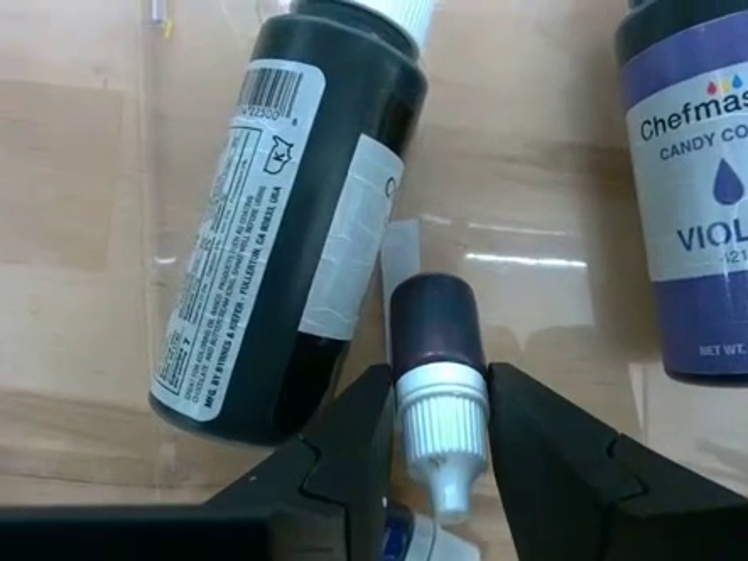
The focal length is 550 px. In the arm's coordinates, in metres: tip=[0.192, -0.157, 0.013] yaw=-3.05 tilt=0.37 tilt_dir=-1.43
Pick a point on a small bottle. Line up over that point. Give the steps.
Small bottle: at (436, 381)
Where the gripper would land: (450, 394)
Gap right in the image ≈ -0.003 m
Gap up in the image ≈ 0.004 m
Image right, in the arm's axes = (cos(yaw), sin(yaw)) = (cos(-3.05), sin(-3.05)) = (-0.996, -0.091)
Image up, in the arm's axes = (-sin(yaw), cos(yaw)) = (0.091, -0.996)
Move = gap right * image right + gap up * image up = -0.003 * (-0.996, -0.091) + 0.004 * (0.091, -0.996) = (0.003, -0.004) m
Goal = tip + move = (0.192, -0.157) + (0.003, -0.004) = (0.195, -0.161) m
Length of the move = sqrt(0.003^2 + (-0.004)^2) = 0.005 m
Lined up to begin with (within 0.02 m)? 0.005 < 0.02, so yes
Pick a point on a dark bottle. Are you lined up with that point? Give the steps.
Dark bottle: at (292, 222)
Where the gripper would land: (450, 394)
Gap right in the image ≈ -0.026 m
Gap up in the image ≈ 0.032 m
Image right, in the arm's axes = (cos(yaw), sin(yaw)) = (cos(-3.05), sin(-3.05)) = (-0.996, -0.091)
Image up, in the arm's axes = (-sin(yaw), cos(yaw)) = (0.091, -0.996)
Move = gap right * image right + gap up * image up = -0.026 * (-0.996, -0.091) + 0.032 * (0.091, -0.996) = (0.029, -0.030) m
Goal = tip + move = (0.192, -0.157) + (0.029, -0.030) = (0.221, -0.187) m
Length of the move = sqrt(0.029^2 + (-0.030)^2) = 0.042 m
Lined up (within 0.02 m)? 0.042 >= 0.02, so no
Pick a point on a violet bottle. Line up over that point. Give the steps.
Violet bottle: at (735, 188)
Where the gripper would land: (450, 394)
Gap right in the image ≈ 0.054 m
Gap up in the image ≈ 0.039 m
Image right, in the arm's axes = (cos(yaw), sin(yaw)) = (cos(-3.05), sin(-3.05)) = (-0.996, -0.091)
Image up, in the arm's axes = (-sin(yaw), cos(yaw)) = (0.091, -0.996)
Move = gap right * image right + gap up * image up = 0.054 * (-0.996, -0.091) + 0.039 * (0.091, -0.996) = (-0.050, -0.044) m
Goal = tip + move = (0.192, -0.157) + (-0.050, -0.044) = (0.142, -0.201) m
Length of the move = sqrt((-0.050)^2 + (-0.044)^2) = 0.067 m
Lined up to begin with (within 0.02 m)? 0.067 >= 0.02, so no
